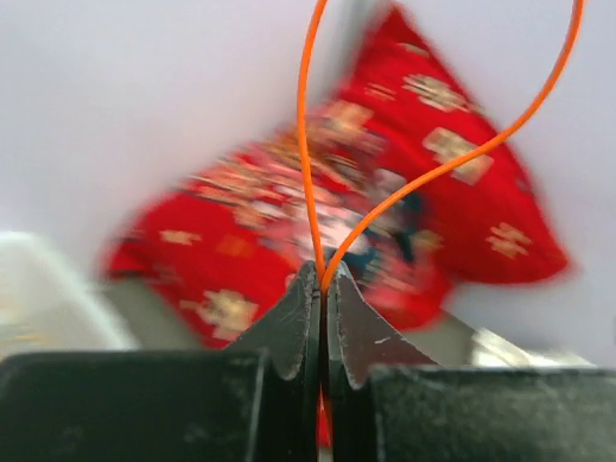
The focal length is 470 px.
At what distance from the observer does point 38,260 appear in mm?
552

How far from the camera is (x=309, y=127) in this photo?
2.477 feet

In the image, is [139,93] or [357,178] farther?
[357,178]

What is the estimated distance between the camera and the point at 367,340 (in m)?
0.084

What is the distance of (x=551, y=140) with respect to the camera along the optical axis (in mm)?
666

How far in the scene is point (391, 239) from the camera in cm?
71.3

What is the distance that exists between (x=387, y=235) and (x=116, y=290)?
1.329 feet

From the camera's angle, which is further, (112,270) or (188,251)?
(112,270)

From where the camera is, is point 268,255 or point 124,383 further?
point 268,255

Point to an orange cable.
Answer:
(302, 118)

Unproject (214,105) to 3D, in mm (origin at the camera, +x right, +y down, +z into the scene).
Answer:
(-141, -190, 696)

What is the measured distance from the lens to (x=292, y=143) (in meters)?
0.768

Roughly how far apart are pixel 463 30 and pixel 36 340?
730 millimetres

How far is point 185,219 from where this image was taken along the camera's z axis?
63.5 cm

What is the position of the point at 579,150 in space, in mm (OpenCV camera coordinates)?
(390, -116, 645)

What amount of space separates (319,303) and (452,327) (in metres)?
0.720

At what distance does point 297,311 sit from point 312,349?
1.6 centimetres

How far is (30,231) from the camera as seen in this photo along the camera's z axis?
59.0 centimetres
